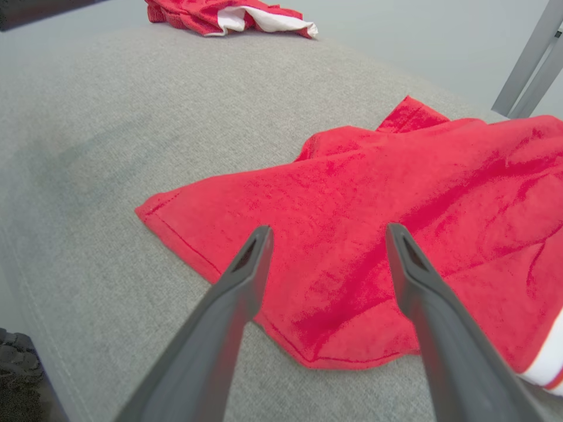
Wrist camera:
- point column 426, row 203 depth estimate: 17.7 cm
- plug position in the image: Not found
